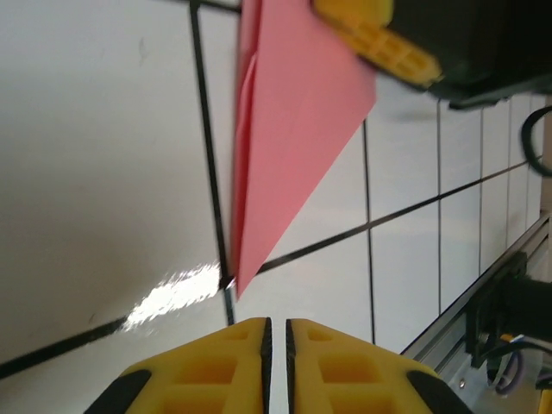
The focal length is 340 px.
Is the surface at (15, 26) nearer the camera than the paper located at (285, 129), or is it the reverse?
The surface at (15, 26)
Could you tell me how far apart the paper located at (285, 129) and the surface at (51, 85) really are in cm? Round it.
9 cm
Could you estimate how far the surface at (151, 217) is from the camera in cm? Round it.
11 cm
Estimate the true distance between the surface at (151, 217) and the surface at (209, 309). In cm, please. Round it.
4 cm
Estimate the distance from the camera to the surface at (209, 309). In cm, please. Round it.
13 cm
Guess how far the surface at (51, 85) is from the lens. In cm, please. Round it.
9 cm
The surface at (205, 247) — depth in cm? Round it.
12 cm
